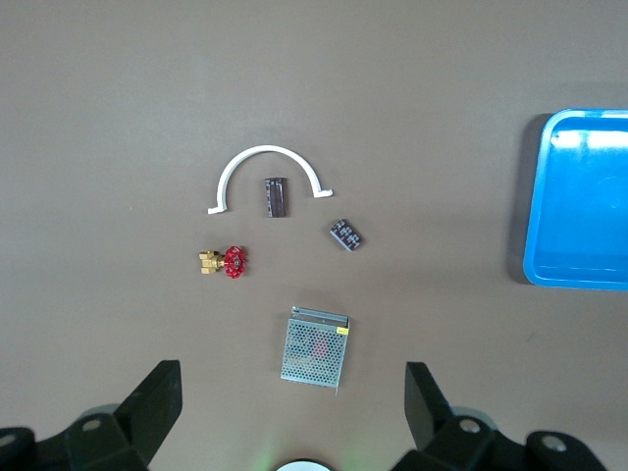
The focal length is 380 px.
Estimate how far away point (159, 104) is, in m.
0.605
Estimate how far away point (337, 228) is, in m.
0.605
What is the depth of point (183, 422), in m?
0.709
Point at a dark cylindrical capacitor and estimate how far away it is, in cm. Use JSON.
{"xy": [277, 196], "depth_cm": 59.5}
